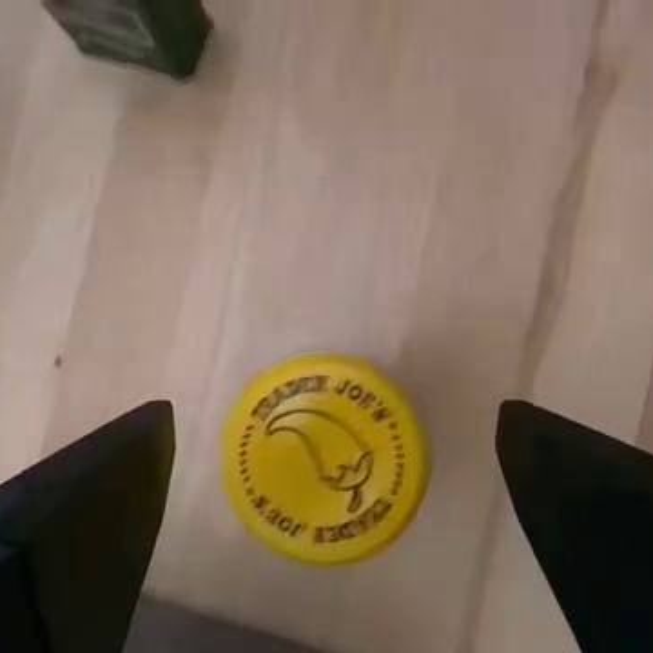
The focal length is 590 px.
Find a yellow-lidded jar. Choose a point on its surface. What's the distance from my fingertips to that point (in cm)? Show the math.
Where the fingertips would meet: at (331, 434), depth ~ 11.0 cm
Yellow-lidded jar: at (325, 452), depth ~ 13.2 cm
Ahead = object depth - fingertip depth = 13.2 - 11.0 = 2.2 cm
Right of the fingertips ~ 0.1 cm
Down from the fingertips ~ 0.8 cm
Straight-line distance = sqrt(ahead**2 + right**2 + down**2) = sqrt(2.2**2 + 0.1**2 + 0.8**2) = 2.3 cm
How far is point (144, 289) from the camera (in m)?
0.252
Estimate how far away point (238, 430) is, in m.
0.136
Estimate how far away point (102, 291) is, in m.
0.254
